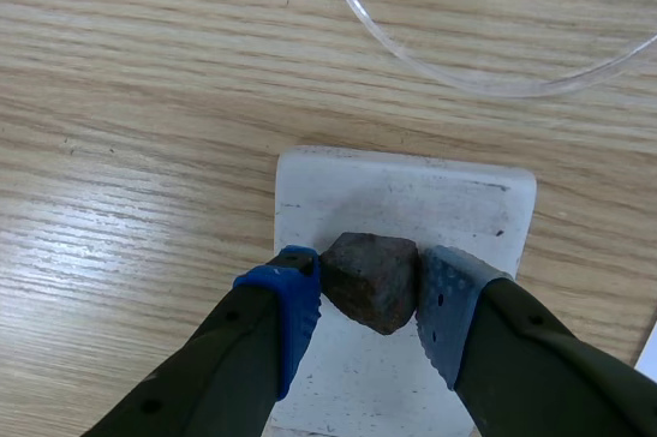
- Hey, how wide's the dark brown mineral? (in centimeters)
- Around 2.8 centimeters
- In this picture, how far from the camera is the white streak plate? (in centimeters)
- Around 11.7 centimeters
